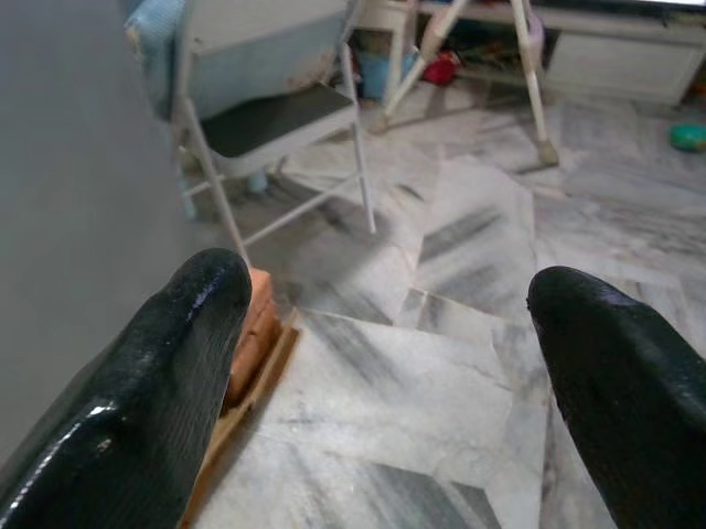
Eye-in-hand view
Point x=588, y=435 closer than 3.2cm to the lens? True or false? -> false
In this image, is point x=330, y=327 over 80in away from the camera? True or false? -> false
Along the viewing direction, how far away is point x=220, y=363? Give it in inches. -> 3.3
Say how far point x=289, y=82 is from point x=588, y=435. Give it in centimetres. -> 99.2
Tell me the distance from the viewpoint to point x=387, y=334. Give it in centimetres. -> 102.9
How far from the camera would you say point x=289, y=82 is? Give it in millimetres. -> 964
